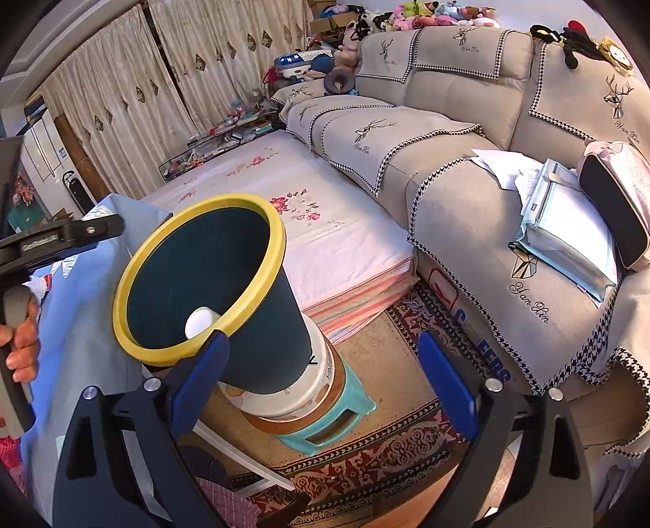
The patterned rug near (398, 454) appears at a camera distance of 56 cm.
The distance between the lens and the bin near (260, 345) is 25 cm.
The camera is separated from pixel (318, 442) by 56 cm.
